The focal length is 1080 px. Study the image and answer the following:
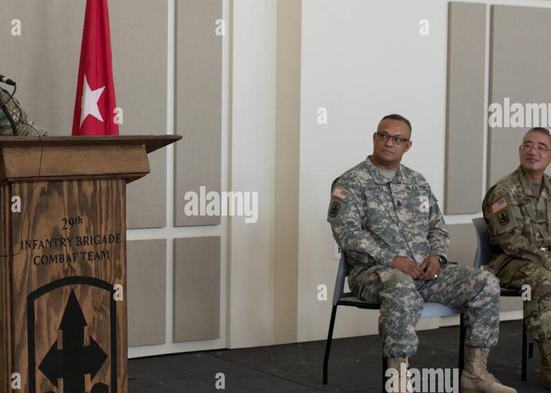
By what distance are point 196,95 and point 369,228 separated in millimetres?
1295

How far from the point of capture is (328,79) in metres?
5.92

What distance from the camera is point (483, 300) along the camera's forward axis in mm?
4702

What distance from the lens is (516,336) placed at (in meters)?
6.24

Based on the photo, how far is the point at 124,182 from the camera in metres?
3.27

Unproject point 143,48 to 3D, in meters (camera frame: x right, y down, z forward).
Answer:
(-0.67, -0.75, 5.47)

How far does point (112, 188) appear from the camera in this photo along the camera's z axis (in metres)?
3.23

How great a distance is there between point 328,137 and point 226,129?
0.58 meters

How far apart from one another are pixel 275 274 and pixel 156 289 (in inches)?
28.5

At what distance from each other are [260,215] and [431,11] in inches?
61.6

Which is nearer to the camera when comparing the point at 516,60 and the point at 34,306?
the point at 34,306

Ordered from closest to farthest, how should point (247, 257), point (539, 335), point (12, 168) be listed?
1. point (12, 168)
2. point (539, 335)
3. point (247, 257)

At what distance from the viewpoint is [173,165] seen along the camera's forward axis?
5604 mm

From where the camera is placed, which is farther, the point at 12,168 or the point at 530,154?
the point at 530,154

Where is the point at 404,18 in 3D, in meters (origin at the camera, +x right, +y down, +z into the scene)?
(0.72, -1.00, 6.18)

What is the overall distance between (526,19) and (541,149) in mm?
1749

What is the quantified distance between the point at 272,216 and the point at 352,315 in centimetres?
75

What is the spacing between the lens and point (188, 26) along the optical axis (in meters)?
5.58

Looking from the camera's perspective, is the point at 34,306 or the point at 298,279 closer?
the point at 34,306

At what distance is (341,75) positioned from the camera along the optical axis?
5.97 metres

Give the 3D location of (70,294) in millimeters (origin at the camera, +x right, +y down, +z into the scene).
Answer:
(-600, 285, 3133)

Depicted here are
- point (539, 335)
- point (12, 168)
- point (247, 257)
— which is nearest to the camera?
point (12, 168)

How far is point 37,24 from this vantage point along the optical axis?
5.14m
